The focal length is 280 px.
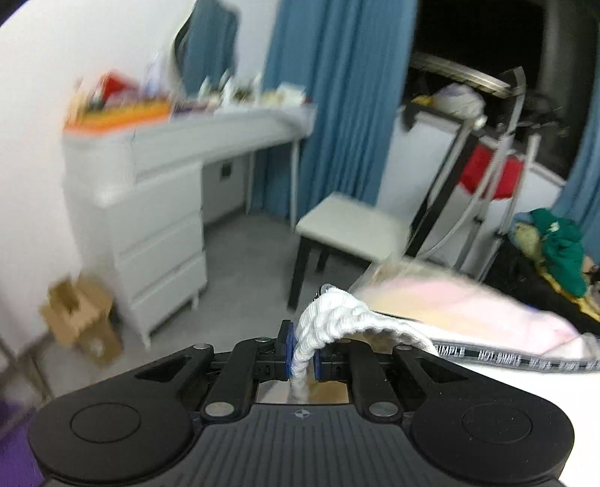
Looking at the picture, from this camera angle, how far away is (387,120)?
1337mm

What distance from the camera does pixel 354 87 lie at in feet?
4.307

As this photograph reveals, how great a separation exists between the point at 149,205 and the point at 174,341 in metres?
0.567

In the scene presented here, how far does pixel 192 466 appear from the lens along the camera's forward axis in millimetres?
42

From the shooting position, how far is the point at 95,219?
0.623 meters

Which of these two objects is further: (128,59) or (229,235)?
(229,235)

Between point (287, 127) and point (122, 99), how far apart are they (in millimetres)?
803

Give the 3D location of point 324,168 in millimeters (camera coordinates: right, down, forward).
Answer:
(142, -553, 1608)

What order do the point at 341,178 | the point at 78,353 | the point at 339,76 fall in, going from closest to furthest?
the point at 78,353, the point at 339,76, the point at 341,178

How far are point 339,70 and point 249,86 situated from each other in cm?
50.6

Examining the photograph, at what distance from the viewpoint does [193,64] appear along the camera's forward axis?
3.129 ft

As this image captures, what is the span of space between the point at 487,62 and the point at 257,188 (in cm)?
180.5

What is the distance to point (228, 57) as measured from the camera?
3.562 feet

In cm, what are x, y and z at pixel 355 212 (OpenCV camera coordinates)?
(22.8, -20.5, 115.7)

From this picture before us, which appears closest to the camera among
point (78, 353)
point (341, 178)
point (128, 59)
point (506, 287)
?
point (128, 59)

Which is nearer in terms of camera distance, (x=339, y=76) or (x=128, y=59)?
(x=128, y=59)

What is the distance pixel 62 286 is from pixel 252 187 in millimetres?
1337

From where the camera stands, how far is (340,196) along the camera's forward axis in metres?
1.261

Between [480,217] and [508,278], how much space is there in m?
0.313

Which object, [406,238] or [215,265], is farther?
[215,265]

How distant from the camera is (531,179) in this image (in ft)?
3.708

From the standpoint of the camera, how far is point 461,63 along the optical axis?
4.230ft

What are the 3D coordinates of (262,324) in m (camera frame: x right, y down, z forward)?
(-0.164, 0.270, 1.156)
